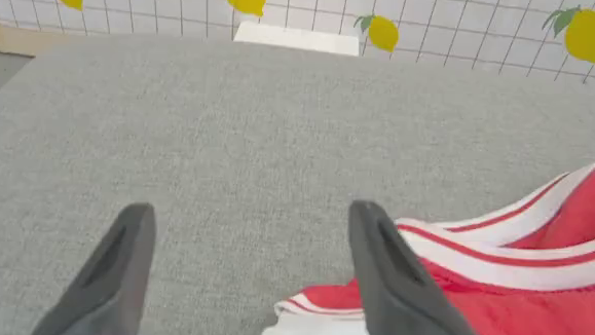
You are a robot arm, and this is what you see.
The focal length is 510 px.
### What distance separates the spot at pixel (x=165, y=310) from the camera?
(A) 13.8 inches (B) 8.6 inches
(B)

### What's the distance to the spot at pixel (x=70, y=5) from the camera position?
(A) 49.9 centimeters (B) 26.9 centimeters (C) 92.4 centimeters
(C)

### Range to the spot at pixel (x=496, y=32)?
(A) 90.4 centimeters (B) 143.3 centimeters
(A)

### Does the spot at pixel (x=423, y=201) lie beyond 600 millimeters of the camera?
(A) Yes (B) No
(B)

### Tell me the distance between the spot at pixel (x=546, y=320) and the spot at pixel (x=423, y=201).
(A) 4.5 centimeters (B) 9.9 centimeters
(B)

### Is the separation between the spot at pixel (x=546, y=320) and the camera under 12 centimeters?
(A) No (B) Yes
(A)

